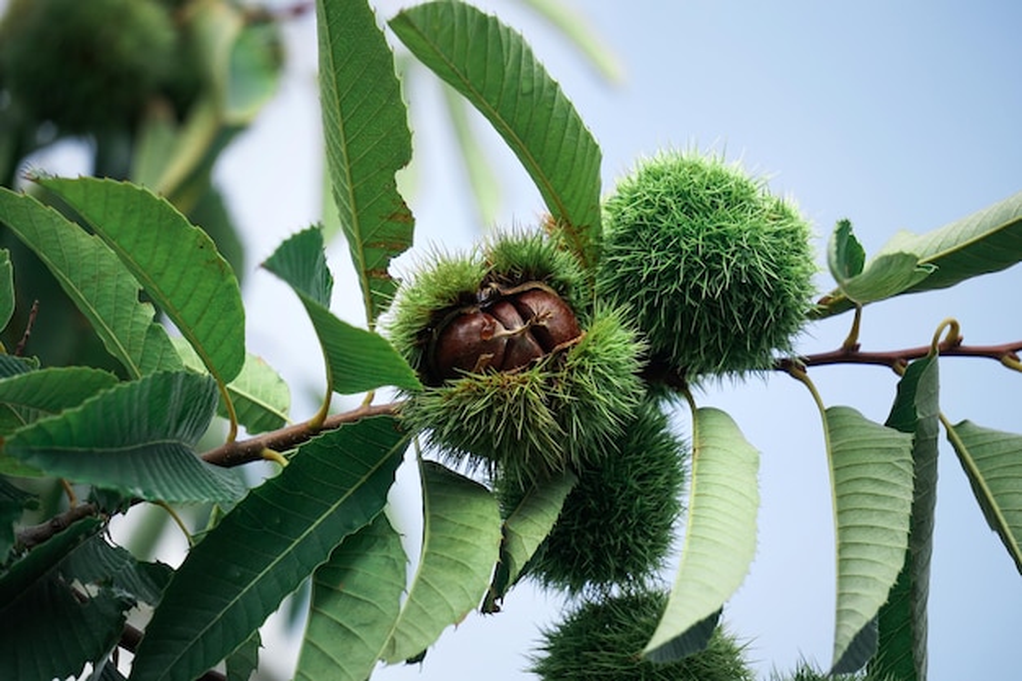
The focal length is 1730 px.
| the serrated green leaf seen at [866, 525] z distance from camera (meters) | 0.47 |
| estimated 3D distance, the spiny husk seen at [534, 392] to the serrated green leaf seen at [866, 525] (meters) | 0.10 |
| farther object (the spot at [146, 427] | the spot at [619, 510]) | spot at [619, 510] |
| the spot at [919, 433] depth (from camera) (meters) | 0.49 |
